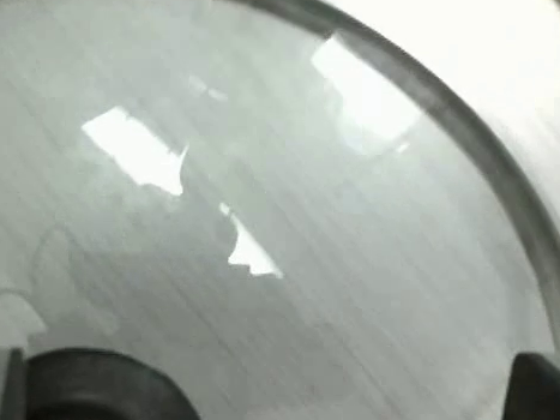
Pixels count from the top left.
Q1. Depth to pixel column 302, row 394, please. Roughly is fine.
A1. ~0.23 m

Q2. How far is pixel column 272, row 249 from where the picture was taken? Roughly is fine.
A2. ~0.23 m

Q3. Estimate the real-world distance between pixel column 29, row 201 and pixel column 407, row 198. Roughly is fine.
A3. ~0.09 m

